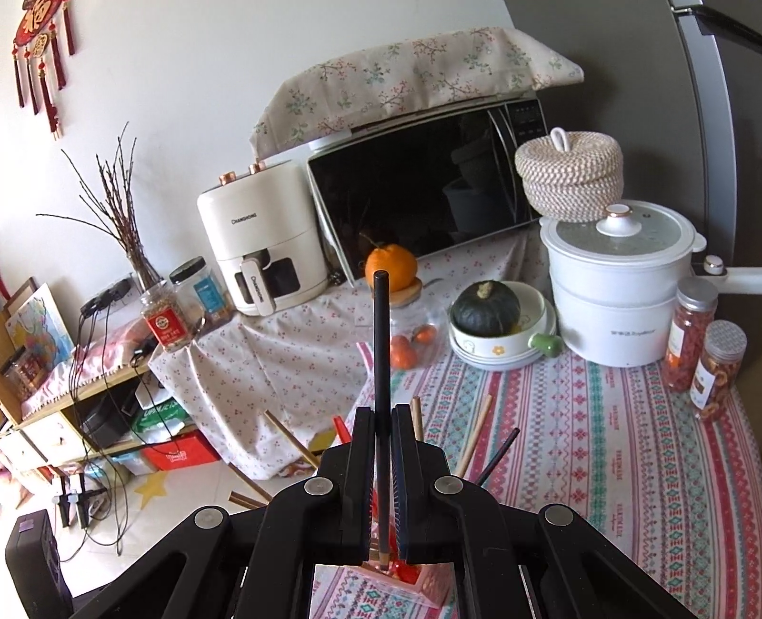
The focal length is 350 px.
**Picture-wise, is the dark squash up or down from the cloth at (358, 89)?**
down

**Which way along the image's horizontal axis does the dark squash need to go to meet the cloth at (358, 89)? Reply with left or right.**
left

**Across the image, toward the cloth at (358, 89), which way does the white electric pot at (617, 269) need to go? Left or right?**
left

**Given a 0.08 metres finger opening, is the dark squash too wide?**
Yes

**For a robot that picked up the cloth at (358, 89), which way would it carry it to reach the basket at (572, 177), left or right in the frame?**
right

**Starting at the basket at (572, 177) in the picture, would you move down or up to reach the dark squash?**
down

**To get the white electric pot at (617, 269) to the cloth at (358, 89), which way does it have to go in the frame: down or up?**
up

